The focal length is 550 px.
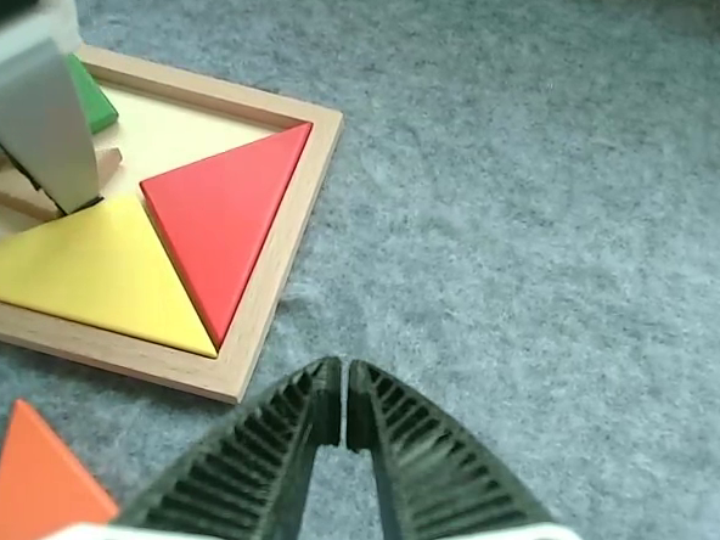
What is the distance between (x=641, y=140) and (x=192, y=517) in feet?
0.792

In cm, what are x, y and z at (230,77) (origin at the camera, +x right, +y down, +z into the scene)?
(-5.5, -8.3, 23.7)

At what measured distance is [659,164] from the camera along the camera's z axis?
0.237 metres

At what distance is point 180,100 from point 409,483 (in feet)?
0.617

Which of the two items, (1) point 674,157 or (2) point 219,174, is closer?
(2) point 219,174

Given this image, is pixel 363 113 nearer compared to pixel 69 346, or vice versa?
pixel 69 346

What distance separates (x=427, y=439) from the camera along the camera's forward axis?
9.7 centimetres

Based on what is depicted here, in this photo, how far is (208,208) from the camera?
0.630 feet

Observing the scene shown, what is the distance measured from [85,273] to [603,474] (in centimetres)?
17.4

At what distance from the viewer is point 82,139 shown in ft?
0.504

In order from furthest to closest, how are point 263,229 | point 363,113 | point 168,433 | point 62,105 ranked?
point 363,113, point 263,229, point 168,433, point 62,105

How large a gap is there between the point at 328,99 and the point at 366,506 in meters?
0.163

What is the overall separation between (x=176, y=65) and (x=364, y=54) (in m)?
0.082

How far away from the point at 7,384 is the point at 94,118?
0.328 ft

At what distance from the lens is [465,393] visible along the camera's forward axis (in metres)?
0.178

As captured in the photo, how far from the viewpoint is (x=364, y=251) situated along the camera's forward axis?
0.201 meters

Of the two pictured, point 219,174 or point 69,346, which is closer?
point 69,346

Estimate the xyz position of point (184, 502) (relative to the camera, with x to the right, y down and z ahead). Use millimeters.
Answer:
(-26, 34, 81)

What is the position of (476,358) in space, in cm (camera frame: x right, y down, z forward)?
(3.9, 3.0, 18.5)

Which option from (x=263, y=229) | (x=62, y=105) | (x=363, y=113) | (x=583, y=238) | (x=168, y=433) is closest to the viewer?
(x=62, y=105)

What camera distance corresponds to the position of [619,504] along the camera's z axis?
16.6 centimetres

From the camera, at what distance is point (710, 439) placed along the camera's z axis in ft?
0.584

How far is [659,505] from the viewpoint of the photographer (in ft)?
0.545
